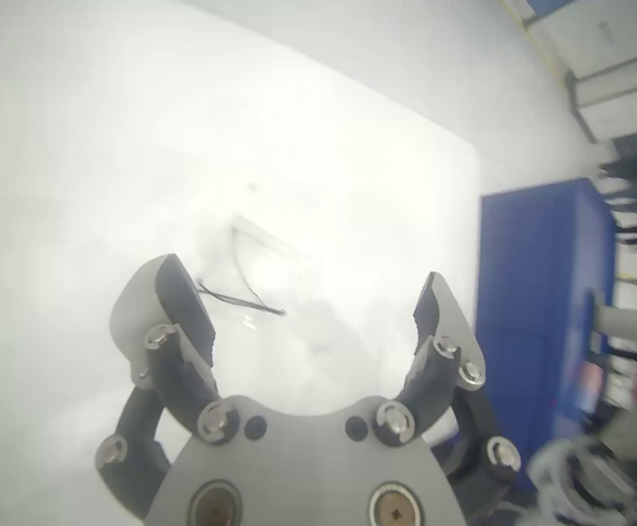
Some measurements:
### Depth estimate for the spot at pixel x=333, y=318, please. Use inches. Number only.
12.9

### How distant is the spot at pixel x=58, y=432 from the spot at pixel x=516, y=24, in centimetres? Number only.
417.1

